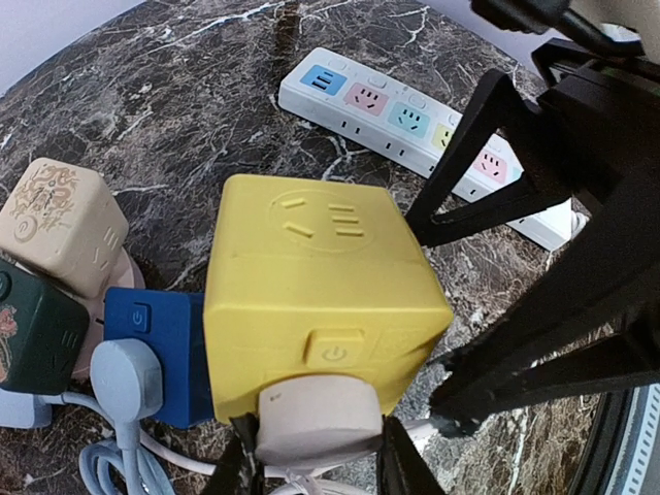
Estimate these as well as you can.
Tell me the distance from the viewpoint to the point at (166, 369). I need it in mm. About 134 millimetres from the camera.
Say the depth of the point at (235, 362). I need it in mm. The point at (235, 362) sits about 79 millimetres away.
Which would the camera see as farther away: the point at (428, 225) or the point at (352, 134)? The point at (352, 134) sits farther back.
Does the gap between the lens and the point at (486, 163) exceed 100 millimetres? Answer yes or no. yes
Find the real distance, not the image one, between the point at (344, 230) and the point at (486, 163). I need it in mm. About 245 millimetres.
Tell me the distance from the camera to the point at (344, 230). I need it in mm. 97 millimetres from the camera.
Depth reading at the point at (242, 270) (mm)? Roughly 78 millimetres.
